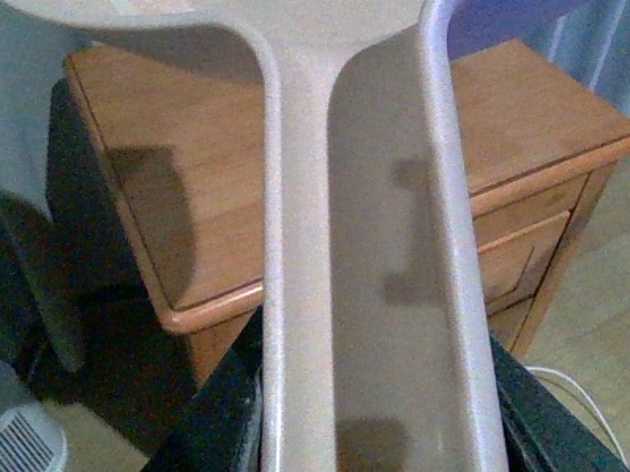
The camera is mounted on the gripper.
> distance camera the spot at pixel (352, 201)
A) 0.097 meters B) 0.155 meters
A)
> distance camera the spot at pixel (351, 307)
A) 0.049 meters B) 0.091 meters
B)
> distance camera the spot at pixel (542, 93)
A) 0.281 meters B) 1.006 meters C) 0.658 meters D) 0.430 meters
C)
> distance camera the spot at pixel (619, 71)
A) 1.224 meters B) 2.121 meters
A)
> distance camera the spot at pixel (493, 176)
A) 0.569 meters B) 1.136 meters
A)
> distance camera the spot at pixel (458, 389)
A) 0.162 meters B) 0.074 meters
B)
